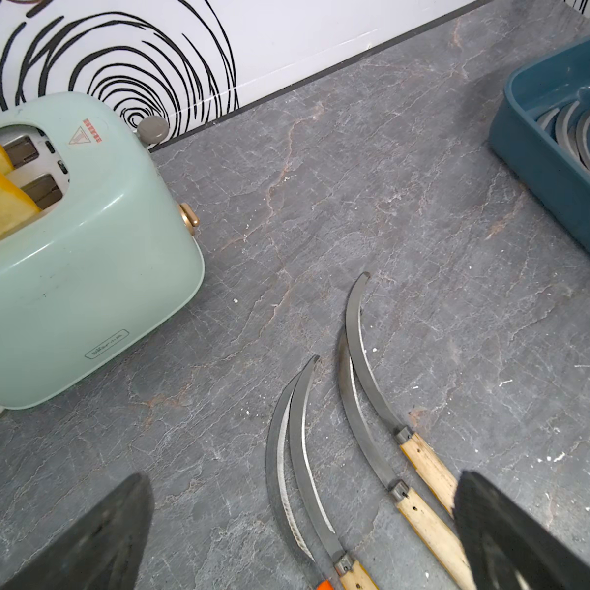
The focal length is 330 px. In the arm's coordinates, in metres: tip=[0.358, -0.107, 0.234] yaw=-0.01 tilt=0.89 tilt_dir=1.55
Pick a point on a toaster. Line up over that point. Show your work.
Toaster: at (21, 318)
Where the gripper would land: (299, 464)
Offset right in the image ≈ -0.187 m
Offset up in the image ≈ 0.086 m
Image right, in the arm's axes = (cos(yaw), sin(yaw)) = (cos(-0.01), sin(-0.01)) = (1.000, -0.010)
Image up, in the arm's axes = (-sin(yaw), cos(yaw)) = (0.010, 1.000)
Move = offset right × image right + offset up × image up = -0.187 × (1.000, -0.010) + 0.086 × (0.010, 1.000) = (-0.186, 0.088) m
Goal = tip + move = (0.358, -0.107) + (-0.186, 0.088) = (0.172, -0.019) m
Distance to move = √((-0.186)² + 0.088²) = 0.206 m
Already lined up (within 0.02 m)? 0.206 ≥ 0.02, so no
